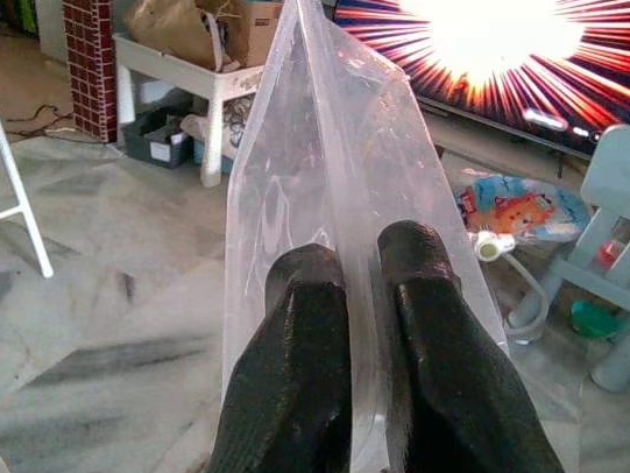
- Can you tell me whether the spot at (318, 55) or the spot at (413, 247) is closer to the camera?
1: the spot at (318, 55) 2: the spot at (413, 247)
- 2: the spot at (413, 247)
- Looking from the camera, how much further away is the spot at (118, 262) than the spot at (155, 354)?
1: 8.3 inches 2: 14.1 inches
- 1: 8.3 inches
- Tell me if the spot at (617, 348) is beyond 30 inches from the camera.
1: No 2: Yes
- 2: Yes
